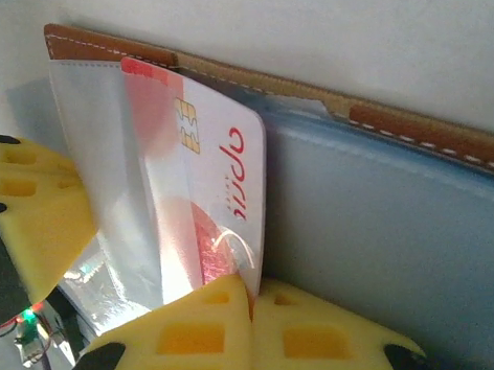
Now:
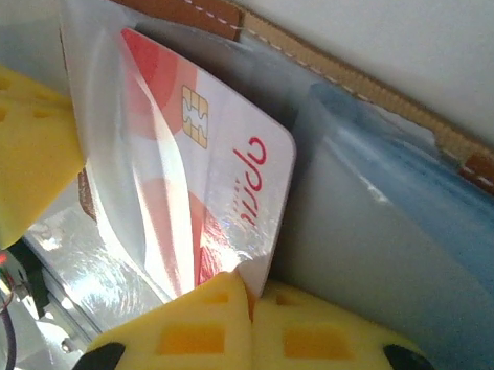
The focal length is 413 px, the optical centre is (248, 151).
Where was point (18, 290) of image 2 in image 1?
[55, 336]
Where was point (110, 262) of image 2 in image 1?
[133, 308]
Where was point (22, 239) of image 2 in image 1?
[57, 288]
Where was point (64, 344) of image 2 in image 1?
out of view
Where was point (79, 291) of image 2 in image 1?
hidden
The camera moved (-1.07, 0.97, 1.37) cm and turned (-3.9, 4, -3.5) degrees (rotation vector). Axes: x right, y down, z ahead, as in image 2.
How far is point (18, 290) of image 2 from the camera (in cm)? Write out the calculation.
Match in image 1: (55, 336)
Lens distortion: small
Corrected for the turn = (55, 336) rotated by (3.9, -4, 3.5) degrees = (14, 296)
Shift in y = 296 - 290 = 6 px, too small to triangulate
Depth by eye ~ 30.1 cm
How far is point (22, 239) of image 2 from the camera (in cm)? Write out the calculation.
Match in image 1: (57, 288)
Lens distortion: small
Corrected for the turn = (57, 288) rotated by (3.9, -4, 3.5) degrees = (18, 249)
Shift in y = 249 - 239 = 10 px
Pixels from centre = 249 - 151 = 98 px
Depth = (focal length * move down - pixels from centre * move ahead) / shift = (413 * 0.97 - 98 * 1.37) / 10 = (400.61 - 134.26) / 10 = 266.35 / 10 = 26.6 cm
